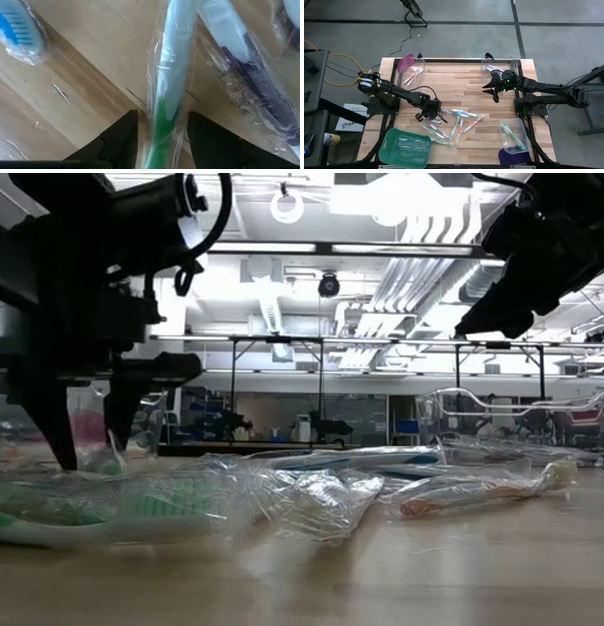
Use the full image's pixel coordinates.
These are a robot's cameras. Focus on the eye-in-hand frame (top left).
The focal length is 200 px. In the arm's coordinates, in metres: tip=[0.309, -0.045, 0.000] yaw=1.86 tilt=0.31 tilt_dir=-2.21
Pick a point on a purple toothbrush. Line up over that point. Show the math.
Purple toothbrush: pixel (245, 61)
Where the gripper would land: (164, 123)
Offset right in the image ~ 0.039 m
Offset up in the image ~ 0.032 m
Image right, in the arm's axes = (cos(yaw), sin(yaw)) = (cos(1.86), sin(1.86)) = (-0.285, 0.958)
Image up, in the arm's axes = (-sin(yaw), cos(yaw)) = (-0.958, -0.285)
Move = offset right * image right + offset up * image up = 0.039 * (-0.285, 0.958) + 0.032 * (-0.958, -0.285) = (-0.042, 0.028) m
New position = tip + move = (0.309, -0.045) + (-0.042, 0.028) = (0.267, -0.017) m
Distance to move = sqrt((-0.042)**2 + 0.028**2) = 0.050 m
Already lined up (within 0.02 m)? 0.050 >= 0.02, so no
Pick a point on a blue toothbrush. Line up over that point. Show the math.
Blue toothbrush: pixel (6, 20)
Where the gripper would land: (164, 123)
Offset right in the image ~ -0.071 m
Offset up in the image ~ 0.052 m
Image right, in the arm's axes = (cos(yaw), sin(yaw)) = (cos(1.86), sin(1.86)) = (-0.285, 0.958)
Image up, in the arm's axes = (-sin(yaw), cos(yaw)) = (-0.958, -0.285)
Move = offset right * image right + offset up * image up = -0.071 * (-0.285, 0.958) + 0.052 * (-0.958, -0.285) = (-0.030, -0.083) m
New position = tip + move = (0.309, -0.045) + (-0.030, -0.083) = (0.279, -0.128) m
Distance to move = sqrt((-0.030)**2 + (-0.083)**2) = 0.088 m
Already lined up (within 0.02 m)? 0.088 >= 0.02, so no
